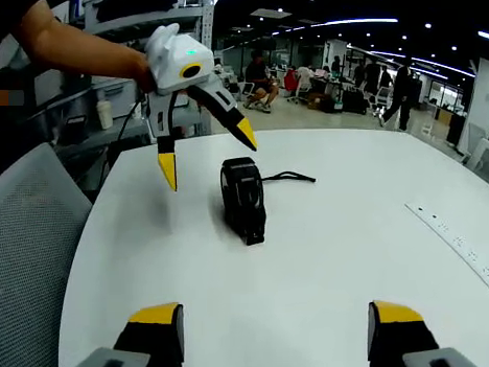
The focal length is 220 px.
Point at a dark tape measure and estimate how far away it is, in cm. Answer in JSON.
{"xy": [239, 175], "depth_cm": 26.6}
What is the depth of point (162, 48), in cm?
17.6
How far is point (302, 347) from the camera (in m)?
0.174
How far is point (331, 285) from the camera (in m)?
0.235
